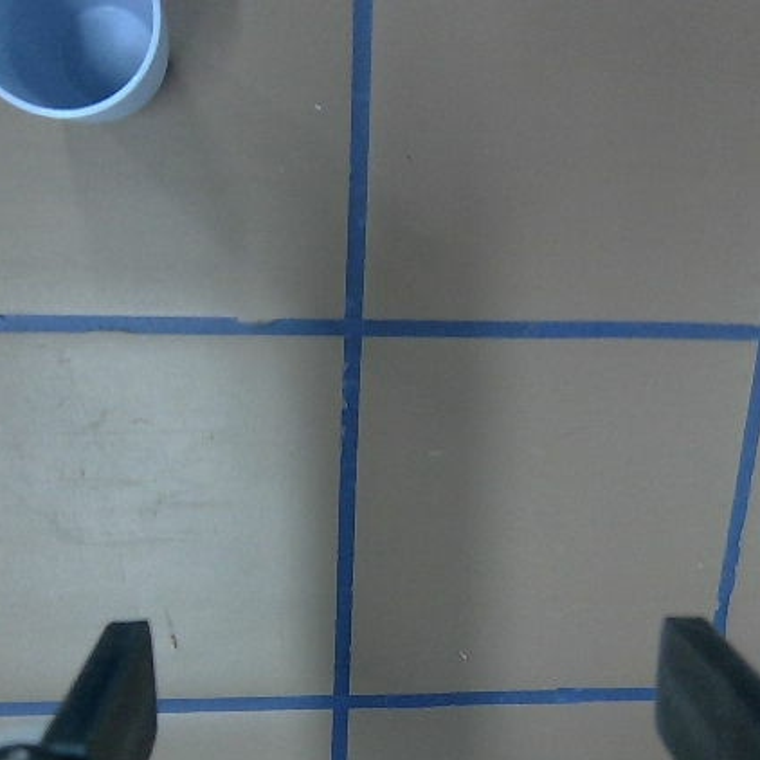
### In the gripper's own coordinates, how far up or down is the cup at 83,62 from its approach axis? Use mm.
Up 164 mm.

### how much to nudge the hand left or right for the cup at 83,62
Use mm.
Left 148 mm.

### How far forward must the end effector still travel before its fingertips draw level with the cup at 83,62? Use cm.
29.5 cm.

